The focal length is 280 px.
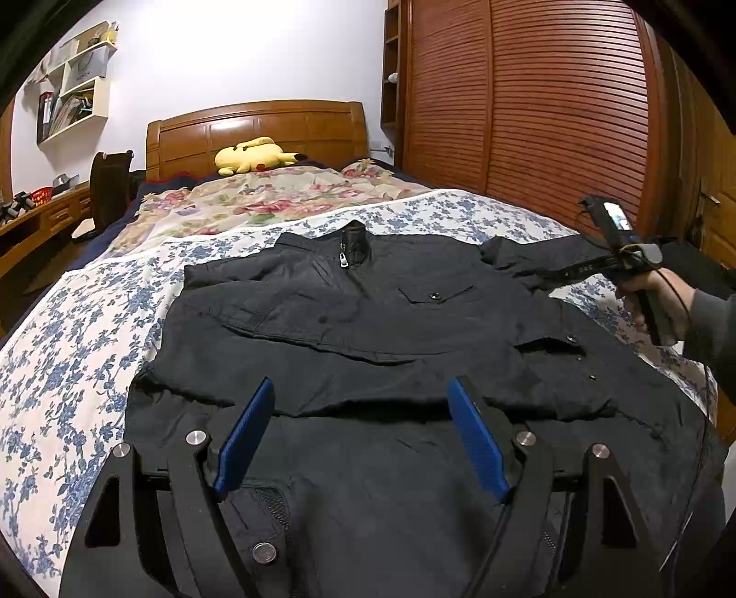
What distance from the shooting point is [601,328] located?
0.263m

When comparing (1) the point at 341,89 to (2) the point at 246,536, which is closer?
(2) the point at 246,536

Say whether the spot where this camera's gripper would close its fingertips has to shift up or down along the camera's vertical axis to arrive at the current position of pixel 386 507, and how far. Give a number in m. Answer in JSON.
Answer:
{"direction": "down", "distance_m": 0.076}

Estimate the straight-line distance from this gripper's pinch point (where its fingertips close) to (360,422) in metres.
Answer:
0.078

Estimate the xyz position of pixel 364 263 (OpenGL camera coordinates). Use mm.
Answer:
(5, 73, -442)

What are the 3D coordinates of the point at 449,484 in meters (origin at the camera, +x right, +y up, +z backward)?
(0.053, -0.104, -0.141)

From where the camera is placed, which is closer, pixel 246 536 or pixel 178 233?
pixel 246 536

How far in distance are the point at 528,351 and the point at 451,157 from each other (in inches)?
44.57

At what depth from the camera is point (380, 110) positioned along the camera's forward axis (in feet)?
5.207

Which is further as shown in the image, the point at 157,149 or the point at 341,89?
the point at 341,89

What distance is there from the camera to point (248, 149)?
1.257 m

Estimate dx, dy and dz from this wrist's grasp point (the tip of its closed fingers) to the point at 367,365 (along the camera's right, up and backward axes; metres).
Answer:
(0.005, -0.012, -0.109)

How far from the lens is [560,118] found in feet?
1.852

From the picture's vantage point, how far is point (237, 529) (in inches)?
4.40

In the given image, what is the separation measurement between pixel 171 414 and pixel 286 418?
0.099m

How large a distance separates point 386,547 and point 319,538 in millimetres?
36

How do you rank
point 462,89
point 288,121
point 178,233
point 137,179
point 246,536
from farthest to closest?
1. point 288,121
2. point 137,179
3. point 462,89
4. point 178,233
5. point 246,536

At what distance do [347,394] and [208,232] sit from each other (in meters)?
0.596

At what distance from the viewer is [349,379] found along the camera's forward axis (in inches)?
8.77

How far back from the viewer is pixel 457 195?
74.6 cm

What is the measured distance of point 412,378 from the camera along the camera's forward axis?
0.206 meters

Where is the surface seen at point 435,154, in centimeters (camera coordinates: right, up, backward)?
(35.4, 74.1, -117.6)

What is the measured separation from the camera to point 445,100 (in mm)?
1000

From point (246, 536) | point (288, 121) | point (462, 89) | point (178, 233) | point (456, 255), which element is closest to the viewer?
point (246, 536)

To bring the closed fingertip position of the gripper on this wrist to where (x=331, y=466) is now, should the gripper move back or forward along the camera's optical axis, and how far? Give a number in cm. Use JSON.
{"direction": "forward", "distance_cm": 3.0}

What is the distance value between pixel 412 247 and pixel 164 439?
44.2 centimetres

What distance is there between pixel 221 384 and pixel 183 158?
1622 mm
